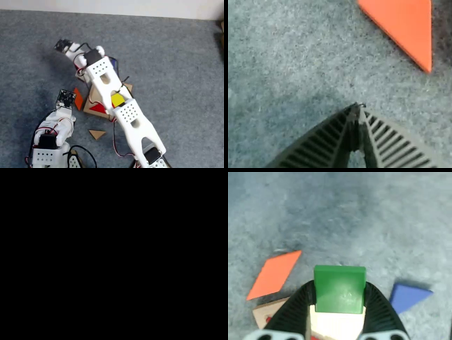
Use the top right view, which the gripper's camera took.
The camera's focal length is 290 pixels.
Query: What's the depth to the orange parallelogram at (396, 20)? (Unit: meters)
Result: About 0.131 m from the camera.
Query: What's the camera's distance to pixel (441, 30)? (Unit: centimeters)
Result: Depth: 13.4 cm.
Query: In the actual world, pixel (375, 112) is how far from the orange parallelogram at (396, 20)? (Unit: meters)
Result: My estimate is 0.044 m.
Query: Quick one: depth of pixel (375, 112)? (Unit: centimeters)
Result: 11.8 cm.
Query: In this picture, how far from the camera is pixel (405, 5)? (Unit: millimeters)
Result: That's 131 mm.
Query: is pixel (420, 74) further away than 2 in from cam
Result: Yes
